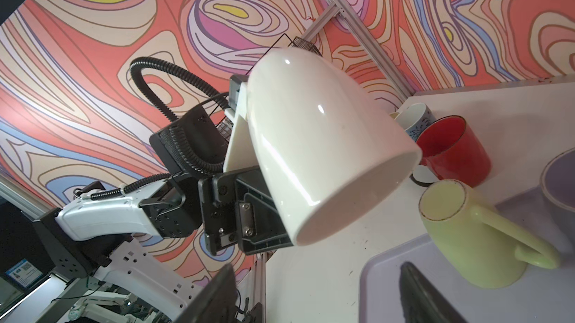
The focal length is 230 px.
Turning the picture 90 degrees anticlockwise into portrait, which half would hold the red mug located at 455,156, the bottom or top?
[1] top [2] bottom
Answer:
[1] top
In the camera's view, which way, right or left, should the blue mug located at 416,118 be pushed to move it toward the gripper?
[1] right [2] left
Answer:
[2] left
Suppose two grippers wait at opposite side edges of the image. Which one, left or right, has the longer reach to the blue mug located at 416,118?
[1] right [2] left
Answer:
[2] left
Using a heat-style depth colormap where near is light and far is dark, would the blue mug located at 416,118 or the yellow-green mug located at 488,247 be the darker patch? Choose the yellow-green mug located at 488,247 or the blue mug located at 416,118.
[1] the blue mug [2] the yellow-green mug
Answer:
[1] the blue mug
